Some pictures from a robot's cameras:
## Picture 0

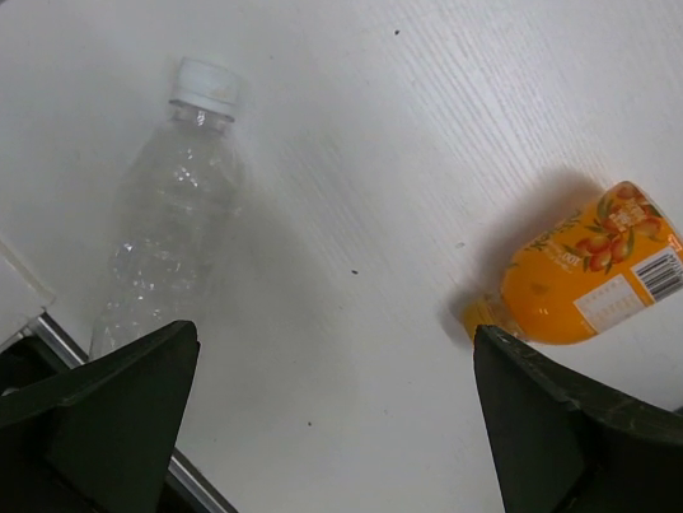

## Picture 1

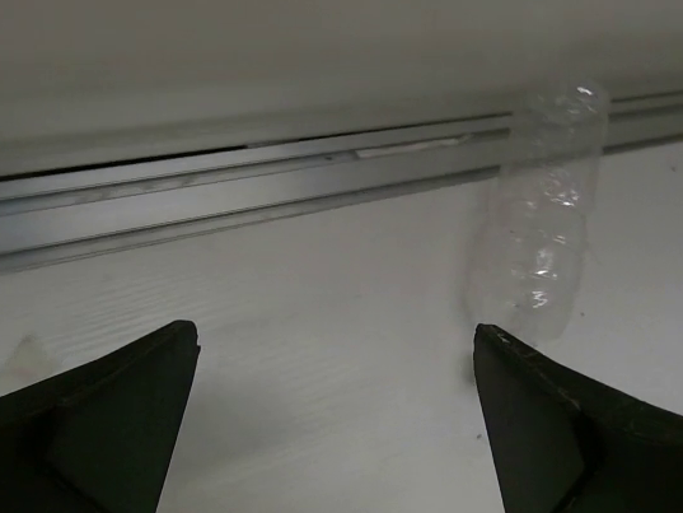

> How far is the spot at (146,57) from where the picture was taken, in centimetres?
Its depth is about 22.6 centimeters.
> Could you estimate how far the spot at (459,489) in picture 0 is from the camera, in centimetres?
It's roughly 35.3 centimeters from the lens.
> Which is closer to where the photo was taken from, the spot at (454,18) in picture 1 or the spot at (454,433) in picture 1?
The spot at (454,18) in picture 1, by the look of it.
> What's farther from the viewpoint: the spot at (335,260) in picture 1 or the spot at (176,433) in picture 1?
The spot at (335,260) in picture 1 sits farther back.
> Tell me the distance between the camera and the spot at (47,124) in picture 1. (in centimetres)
24.0 centimeters, roughly.
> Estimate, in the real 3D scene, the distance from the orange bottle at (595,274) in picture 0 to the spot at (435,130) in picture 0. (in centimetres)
Approximately 11.8 centimeters.
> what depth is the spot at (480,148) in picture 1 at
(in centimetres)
Around 37.0 centimeters.
